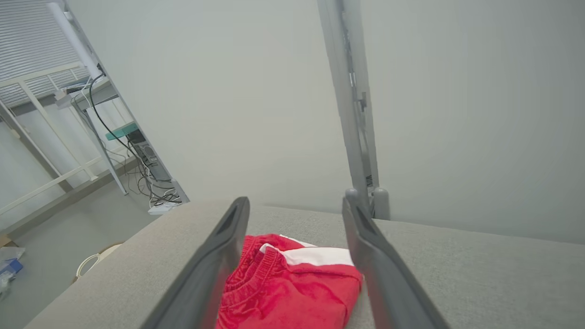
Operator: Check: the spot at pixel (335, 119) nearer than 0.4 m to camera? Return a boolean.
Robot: False
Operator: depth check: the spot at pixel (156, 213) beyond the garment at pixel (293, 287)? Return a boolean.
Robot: True
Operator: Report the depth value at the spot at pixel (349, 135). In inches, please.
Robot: 21.9 in.
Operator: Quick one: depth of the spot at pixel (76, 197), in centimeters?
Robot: 149.1 cm.
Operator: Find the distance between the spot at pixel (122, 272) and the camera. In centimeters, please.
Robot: 42.3 cm.
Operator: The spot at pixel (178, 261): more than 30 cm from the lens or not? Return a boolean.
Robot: True
